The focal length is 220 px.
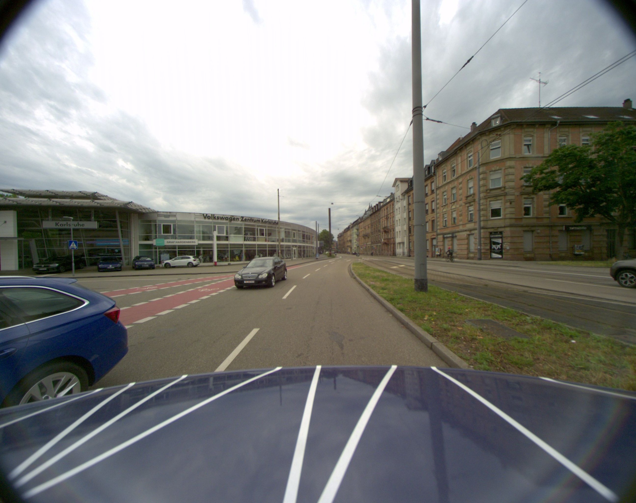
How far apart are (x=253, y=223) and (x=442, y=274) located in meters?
28.3

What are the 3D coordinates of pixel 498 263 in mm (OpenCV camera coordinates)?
(18782, 951, 23351)

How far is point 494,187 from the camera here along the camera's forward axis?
26.5 meters

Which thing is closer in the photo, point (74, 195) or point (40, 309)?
point (40, 309)

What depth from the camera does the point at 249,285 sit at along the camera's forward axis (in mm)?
9630

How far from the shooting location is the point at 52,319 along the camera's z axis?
7.11 ft

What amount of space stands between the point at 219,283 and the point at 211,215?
21.2 metres

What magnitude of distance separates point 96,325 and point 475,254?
112 ft

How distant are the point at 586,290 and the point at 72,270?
40.6m

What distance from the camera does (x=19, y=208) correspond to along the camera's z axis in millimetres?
23849

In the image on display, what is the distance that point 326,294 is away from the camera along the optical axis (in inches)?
349

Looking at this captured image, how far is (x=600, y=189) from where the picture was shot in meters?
16.2

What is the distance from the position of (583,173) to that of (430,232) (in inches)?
904

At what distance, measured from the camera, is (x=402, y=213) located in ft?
169

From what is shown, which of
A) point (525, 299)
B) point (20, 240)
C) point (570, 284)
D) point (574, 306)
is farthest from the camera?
point (20, 240)

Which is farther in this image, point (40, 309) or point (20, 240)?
point (20, 240)

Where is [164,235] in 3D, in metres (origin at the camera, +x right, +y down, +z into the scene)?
(-23.21, -2.78, 33.45)

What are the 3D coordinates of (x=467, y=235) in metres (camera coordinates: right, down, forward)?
(19.74, -2.48, 29.75)

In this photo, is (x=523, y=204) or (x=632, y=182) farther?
(x=523, y=204)

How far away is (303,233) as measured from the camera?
5420 cm

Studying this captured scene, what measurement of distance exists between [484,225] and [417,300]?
1039 inches

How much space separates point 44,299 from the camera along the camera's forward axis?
2196 mm

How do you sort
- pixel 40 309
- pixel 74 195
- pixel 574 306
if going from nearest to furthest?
pixel 40 309, pixel 574 306, pixel 74 195
